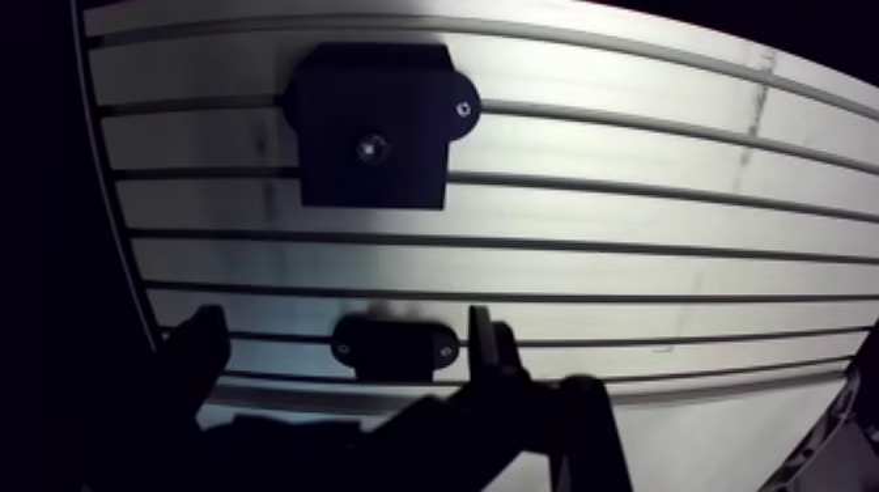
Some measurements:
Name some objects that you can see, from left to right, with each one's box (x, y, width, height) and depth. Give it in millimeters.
small black mounting bracket: [281, 43, 200, 166]; 232 mm
small black mounting bracket: [331, 314, 128, 68]; 393 mm

